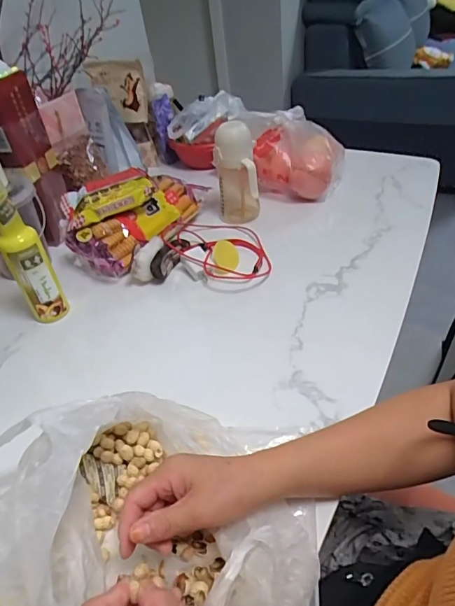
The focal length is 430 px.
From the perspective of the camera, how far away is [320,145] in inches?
32.64

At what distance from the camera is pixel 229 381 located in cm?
61.6

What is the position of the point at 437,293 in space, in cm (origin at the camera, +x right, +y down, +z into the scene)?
(80.8, -3.6, 164.8)

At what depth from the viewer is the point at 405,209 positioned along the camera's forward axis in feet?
2.512

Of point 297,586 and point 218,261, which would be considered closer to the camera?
point 297,586

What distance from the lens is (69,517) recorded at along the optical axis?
1.213 ft

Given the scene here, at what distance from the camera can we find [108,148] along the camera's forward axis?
0.948 meters

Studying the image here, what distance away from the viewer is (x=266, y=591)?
293 mm

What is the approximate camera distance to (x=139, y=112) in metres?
0.998

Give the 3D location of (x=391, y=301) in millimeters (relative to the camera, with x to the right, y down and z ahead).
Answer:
(231, -2, 602)

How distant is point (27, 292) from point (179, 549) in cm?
41.1

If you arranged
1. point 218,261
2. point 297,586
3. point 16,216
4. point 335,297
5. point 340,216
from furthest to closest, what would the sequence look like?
point 340,216, point 218,261, point 335,297, point 16,216, point 297,586

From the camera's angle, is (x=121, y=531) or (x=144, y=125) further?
(x=144, y=125)

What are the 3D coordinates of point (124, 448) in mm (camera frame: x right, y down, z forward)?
(-102, 146, 427)

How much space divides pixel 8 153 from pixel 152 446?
54.9cm

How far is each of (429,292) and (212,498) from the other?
5.025 feet

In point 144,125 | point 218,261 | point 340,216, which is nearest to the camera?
point 218,261

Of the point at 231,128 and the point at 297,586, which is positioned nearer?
the point at 297,586

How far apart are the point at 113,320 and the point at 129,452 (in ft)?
0.807

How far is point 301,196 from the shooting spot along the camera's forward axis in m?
0.829

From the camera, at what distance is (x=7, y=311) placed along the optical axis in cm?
67.2

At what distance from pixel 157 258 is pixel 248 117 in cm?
39.1

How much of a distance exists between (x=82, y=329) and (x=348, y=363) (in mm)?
377
